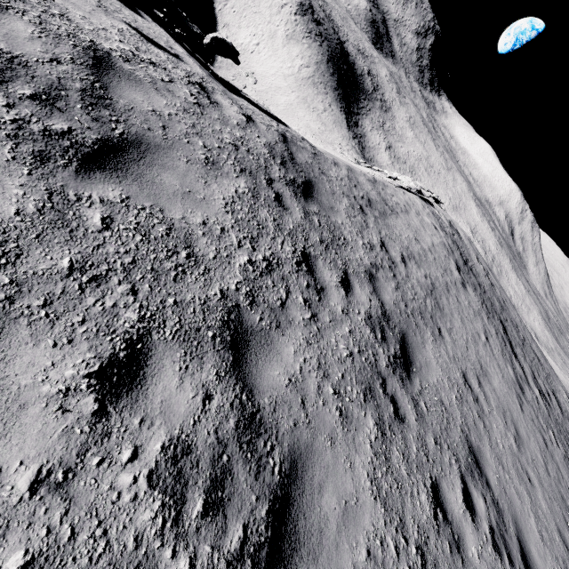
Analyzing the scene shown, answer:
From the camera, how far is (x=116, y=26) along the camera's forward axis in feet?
16.9

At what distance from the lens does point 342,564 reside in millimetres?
2729

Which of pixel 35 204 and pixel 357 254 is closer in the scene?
pixel 35 204

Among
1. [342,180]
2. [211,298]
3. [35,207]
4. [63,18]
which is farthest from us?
[342,180]

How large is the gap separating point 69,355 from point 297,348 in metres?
2.41

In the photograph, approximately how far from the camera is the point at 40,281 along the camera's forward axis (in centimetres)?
216

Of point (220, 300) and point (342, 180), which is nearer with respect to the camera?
point (220, 300)

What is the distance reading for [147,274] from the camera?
9.11 ft

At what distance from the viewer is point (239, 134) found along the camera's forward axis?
542 centimetres

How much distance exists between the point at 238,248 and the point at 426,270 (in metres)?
8.23

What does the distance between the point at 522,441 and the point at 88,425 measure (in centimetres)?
1092

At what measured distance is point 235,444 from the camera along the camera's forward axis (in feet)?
8.43

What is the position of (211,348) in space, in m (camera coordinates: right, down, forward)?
(-0.74, 0.64, 2.87)

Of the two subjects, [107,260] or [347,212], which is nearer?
[107,260]

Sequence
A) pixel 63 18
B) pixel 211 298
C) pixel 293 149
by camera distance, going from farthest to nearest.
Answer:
pixel 293 149 > pixel 63 18 > pixel 211 298

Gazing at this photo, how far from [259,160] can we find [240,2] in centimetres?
7644

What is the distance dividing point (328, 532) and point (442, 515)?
8.08 ft

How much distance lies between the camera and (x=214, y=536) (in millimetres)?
2143

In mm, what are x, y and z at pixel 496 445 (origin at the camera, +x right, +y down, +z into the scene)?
(5028, 3826, 6746)

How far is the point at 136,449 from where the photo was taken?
207 centimetres

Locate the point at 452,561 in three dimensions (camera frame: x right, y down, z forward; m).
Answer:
(2.26, 3.71, 3.81)

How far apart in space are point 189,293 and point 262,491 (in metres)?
1.98

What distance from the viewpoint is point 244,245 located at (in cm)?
396
